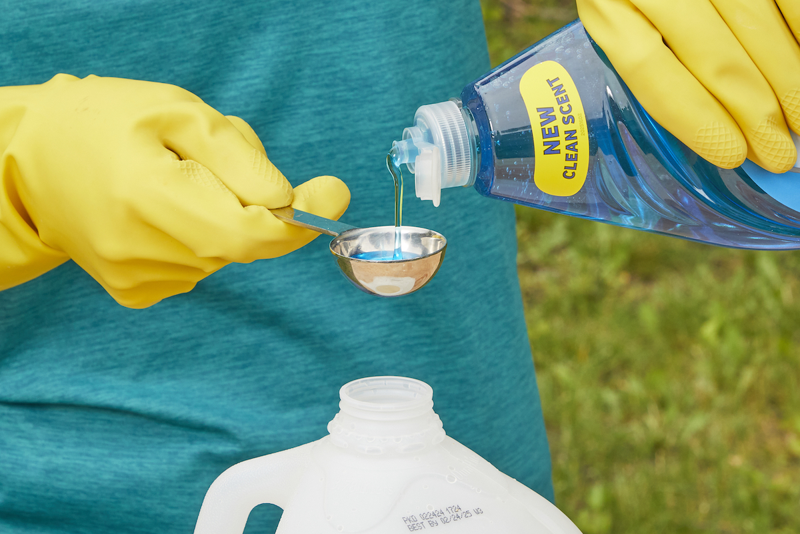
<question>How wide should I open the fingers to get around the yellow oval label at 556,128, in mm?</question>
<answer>I'd say 21 millimetres.</answer>
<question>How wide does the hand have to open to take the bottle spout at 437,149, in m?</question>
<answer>It's about 0.034 metres across.</answer>
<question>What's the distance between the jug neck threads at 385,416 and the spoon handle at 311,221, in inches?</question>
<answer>About 3.3 inches, straight-line.</answer>
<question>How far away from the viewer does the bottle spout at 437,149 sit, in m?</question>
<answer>Around 0.445 metres.</answer>
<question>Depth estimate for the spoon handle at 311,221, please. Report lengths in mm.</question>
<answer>The spoon handle at 311,221 sits about 434 millimetres away.</answer>
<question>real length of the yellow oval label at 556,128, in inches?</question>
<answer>close to 2.1 inches</answer>
